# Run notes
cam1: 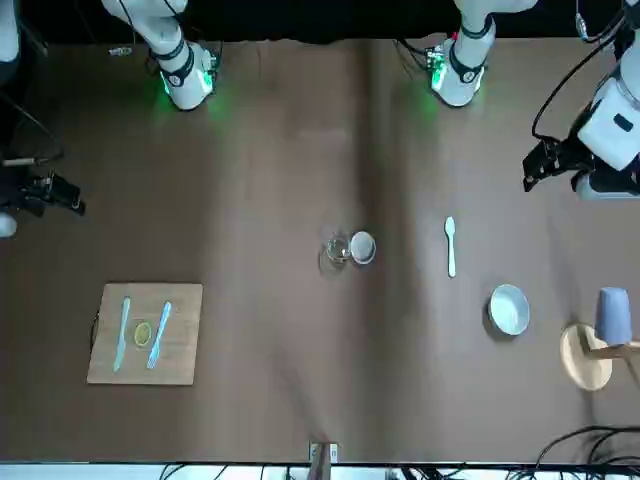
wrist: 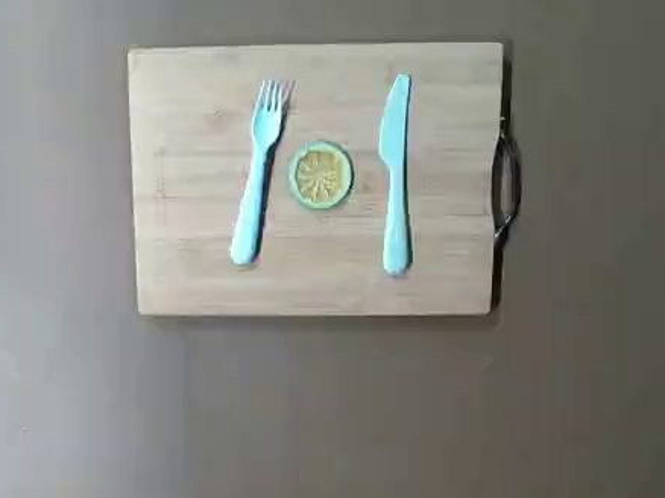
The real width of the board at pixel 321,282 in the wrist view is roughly 24.0 centimetres.
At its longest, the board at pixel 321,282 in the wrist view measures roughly 35.6 centimetres.
